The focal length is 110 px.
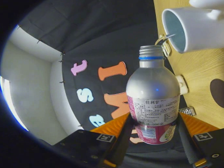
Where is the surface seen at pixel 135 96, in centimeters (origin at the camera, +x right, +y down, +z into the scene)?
(2.3, 1.5, 10.3)

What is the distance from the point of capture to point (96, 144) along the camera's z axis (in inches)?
2.92

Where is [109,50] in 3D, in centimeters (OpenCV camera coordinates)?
(-3.5, -28.9, 78.8)

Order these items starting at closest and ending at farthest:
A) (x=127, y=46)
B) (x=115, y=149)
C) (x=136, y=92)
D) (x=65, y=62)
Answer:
(x=115, y=149)
(x=136, y=92)
(x=127, y=46)
(x=65, y=62)

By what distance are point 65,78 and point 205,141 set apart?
1132 millimetres

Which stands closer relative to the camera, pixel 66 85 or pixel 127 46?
pixel 127 46

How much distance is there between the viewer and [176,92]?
92 mm

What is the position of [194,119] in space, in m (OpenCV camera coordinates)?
(0.089, 0.051, 0.088)

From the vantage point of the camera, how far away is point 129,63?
0.747 metres

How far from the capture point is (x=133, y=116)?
121 mm

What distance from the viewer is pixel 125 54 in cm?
75.1

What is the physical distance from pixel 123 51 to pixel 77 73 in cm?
47.2

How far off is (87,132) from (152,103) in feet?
0.238

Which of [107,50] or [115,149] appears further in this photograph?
[107,50]

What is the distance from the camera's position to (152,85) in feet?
0.303

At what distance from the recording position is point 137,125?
0.402 feet

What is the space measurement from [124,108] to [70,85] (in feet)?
1.912

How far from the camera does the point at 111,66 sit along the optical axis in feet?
2.637

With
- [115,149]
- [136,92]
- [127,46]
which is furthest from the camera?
[127,46]

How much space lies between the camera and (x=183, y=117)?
3.94 inches

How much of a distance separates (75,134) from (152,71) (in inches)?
4.18

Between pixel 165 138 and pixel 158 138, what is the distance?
0.040 feet

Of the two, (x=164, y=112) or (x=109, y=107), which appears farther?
(x=109, y=107)
